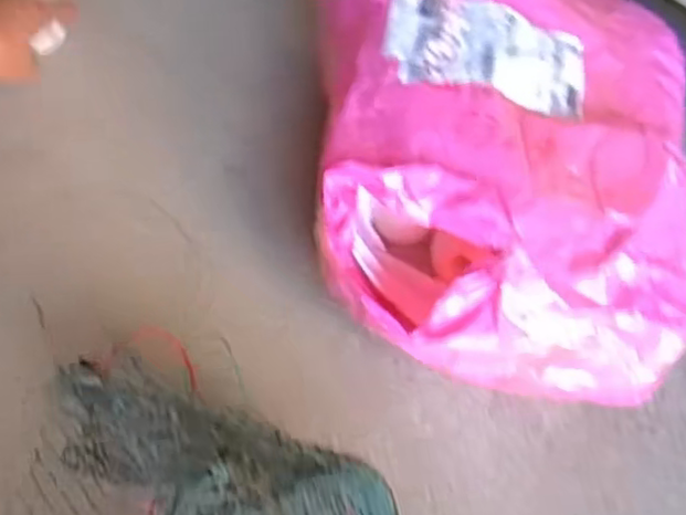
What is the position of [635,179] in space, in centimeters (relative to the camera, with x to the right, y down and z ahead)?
(17.8, -4.8, 47.3)

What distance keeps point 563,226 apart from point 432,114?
0.105 meters

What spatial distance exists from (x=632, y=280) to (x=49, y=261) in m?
0.401

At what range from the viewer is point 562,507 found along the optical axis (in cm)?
48.9

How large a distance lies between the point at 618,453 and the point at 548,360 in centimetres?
10.1

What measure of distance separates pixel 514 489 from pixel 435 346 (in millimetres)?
121

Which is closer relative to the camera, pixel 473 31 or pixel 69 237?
pixel 473 31

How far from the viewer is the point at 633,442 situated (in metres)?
0.522

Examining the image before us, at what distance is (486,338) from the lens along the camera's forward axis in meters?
0.442

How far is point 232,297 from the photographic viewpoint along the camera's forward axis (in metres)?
0.546

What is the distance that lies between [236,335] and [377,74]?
20.3 cm

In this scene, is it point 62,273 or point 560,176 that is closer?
point 560,176

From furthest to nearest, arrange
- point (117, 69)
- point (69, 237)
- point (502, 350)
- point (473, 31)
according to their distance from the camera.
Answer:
point (117, 69) > point (69, 237) > point (473, 31) > point (502, 350)

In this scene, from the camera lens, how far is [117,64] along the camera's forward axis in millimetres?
682

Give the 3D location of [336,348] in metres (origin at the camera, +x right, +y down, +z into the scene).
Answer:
(-0.005, 0.064, 0.522)

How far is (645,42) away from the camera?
0.566 metres

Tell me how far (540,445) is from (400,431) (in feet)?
0.311

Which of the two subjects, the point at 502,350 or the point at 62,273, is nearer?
the point at 502,350

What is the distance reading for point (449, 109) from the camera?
18.54 inches

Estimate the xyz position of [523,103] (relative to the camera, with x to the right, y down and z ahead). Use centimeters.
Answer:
(11.6, -10.0, 49.6)

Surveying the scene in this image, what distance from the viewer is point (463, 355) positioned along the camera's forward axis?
453 mm

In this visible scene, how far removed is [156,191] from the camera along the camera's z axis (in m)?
0.594

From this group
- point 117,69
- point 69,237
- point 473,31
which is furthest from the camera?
point 117,69
